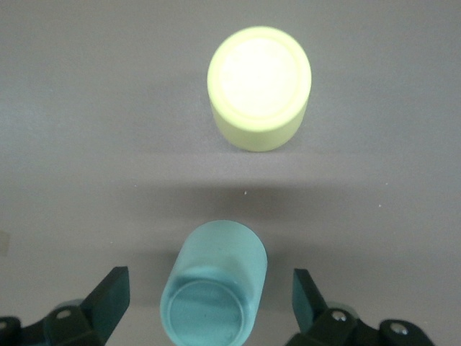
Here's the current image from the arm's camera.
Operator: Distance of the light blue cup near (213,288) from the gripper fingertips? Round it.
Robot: about 1 centimeter
